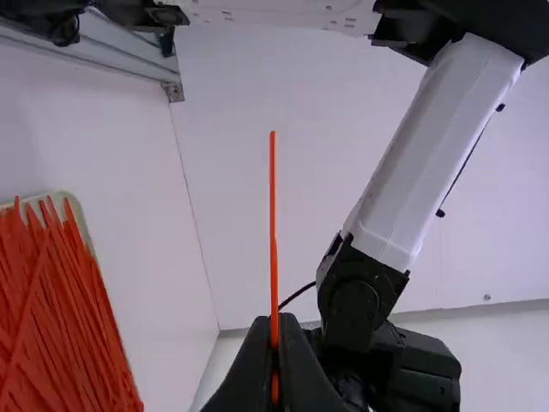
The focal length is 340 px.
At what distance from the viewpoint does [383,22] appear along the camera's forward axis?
280 mm

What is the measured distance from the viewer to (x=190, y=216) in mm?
813

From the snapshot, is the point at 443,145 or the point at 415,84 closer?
the point at 443,145

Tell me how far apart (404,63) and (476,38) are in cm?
54.4

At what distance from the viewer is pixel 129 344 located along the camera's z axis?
0.501m

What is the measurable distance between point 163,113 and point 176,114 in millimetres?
51

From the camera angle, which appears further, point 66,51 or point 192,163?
point 192,163

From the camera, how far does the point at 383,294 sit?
257 millimetres

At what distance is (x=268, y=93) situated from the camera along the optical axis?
2.488ft

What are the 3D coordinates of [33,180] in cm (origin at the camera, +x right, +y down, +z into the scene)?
(-26.2, -3.2, 36.0)

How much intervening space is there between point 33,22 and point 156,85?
1.281 ft

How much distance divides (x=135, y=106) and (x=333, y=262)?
507 millimetres

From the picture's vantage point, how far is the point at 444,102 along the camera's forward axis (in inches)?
9.74

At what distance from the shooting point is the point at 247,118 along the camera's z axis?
77.5 cm

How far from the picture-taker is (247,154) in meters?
0.796

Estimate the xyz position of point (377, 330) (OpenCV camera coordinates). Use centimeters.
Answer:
(8.6, 10.2, 28.2)

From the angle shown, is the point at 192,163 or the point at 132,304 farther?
the point at 192,163
